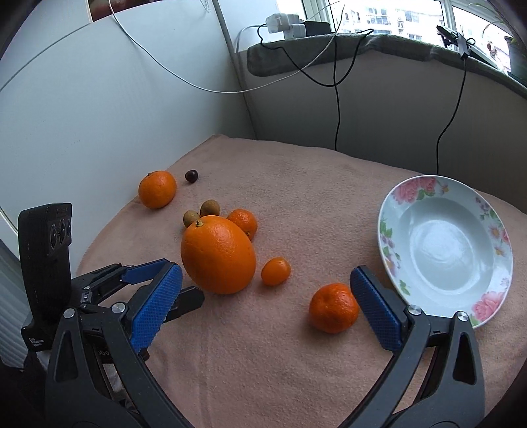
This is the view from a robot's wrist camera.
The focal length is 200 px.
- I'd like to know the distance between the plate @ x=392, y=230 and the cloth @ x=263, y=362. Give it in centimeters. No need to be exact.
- approx 16 centimeters
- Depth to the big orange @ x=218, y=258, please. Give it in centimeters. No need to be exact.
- I'd estimate 15 centimeters.
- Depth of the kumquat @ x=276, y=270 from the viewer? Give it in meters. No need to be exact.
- The depth is 0.18 meters.
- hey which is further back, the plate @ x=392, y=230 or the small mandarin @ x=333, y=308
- The plate is farther.
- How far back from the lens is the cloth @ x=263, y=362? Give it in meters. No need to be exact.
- About 0.13 meters from the camera.
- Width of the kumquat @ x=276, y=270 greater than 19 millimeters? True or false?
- true
